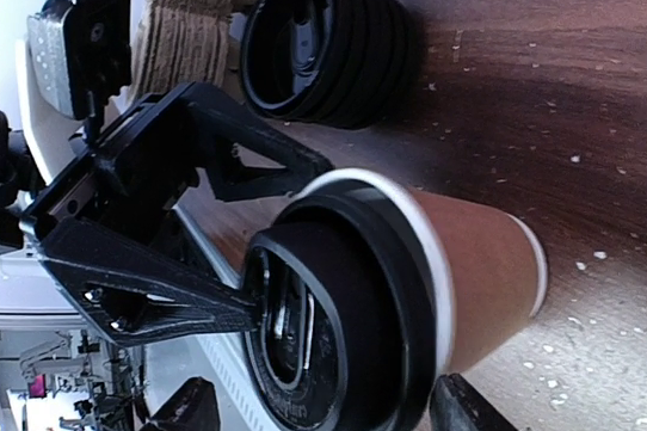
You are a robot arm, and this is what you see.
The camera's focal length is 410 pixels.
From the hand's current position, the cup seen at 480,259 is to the right.
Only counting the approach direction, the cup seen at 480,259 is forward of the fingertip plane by 4 centimetres.
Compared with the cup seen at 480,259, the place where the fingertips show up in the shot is lower.
